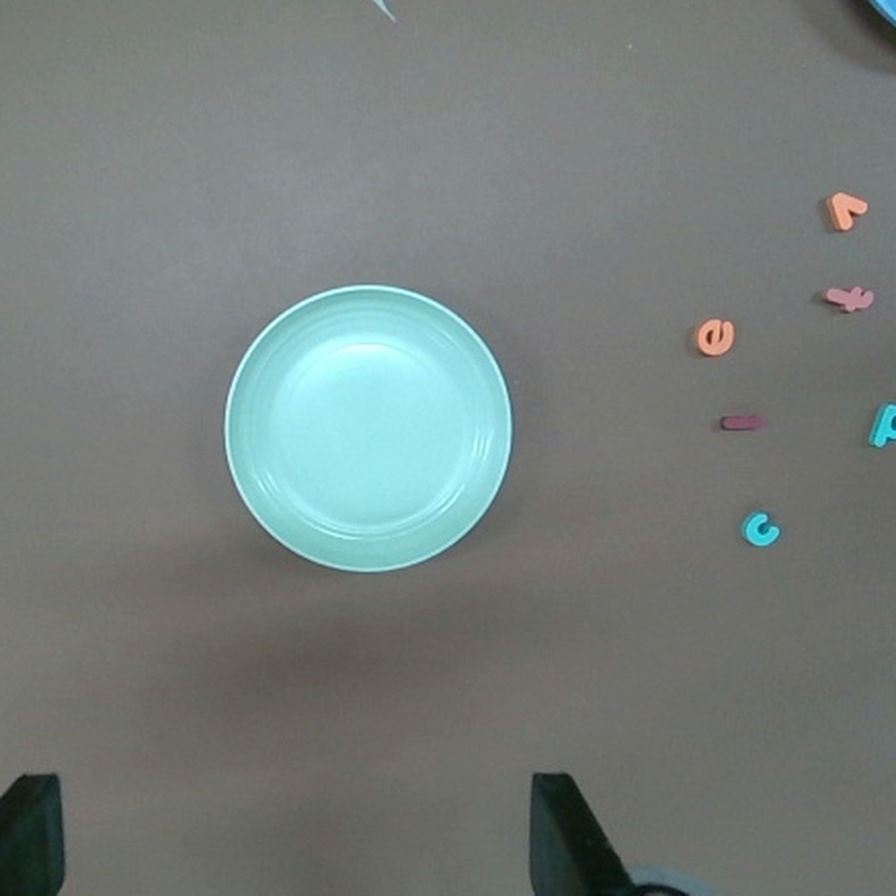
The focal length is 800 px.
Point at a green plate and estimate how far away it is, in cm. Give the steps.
Position in the image: (368, 419)
Edges: (226, 429), (509, 429)
Span in the image = 509 - 226 = 283 px
Real span ≈ 19.5 cm
Distance from the camera = focal length * real span / span in the image = 800 * 19.5 / 283 = 55.1 cm
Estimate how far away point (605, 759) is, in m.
0.622
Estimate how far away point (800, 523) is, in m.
0.593
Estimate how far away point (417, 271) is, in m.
0.552
